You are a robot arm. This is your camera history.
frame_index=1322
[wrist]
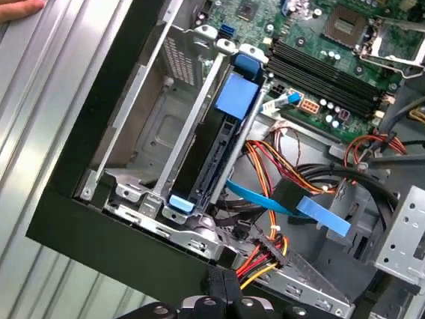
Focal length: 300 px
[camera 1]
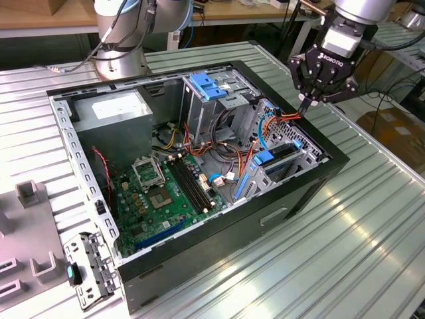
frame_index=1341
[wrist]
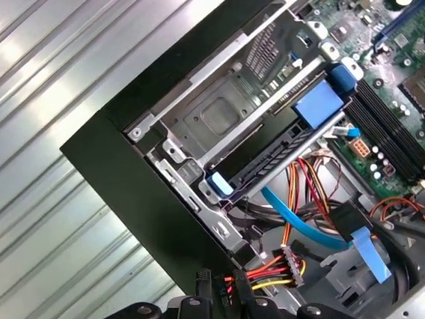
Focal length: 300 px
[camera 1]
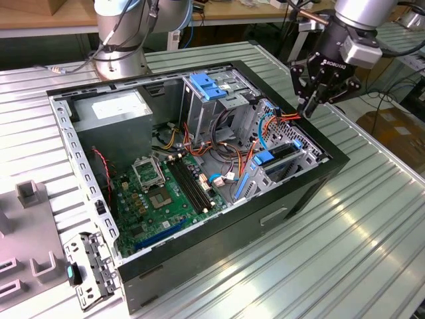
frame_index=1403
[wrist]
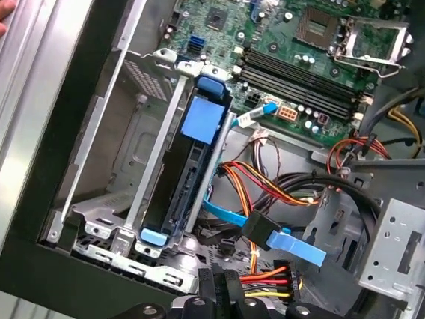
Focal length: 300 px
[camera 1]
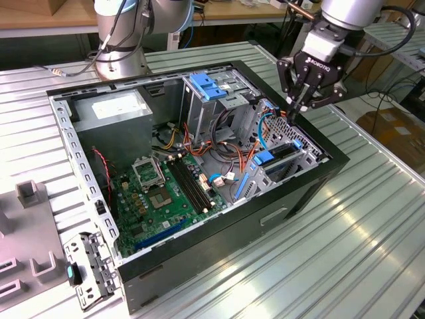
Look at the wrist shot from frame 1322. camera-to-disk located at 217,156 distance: 206 millimetres.
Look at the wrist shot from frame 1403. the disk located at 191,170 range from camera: 198 millimetres.
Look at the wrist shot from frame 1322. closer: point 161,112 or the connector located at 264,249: The connector located at 264,249.
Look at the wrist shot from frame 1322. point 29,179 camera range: 354 millimetres.
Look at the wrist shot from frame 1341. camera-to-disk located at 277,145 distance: 199 millimetres.
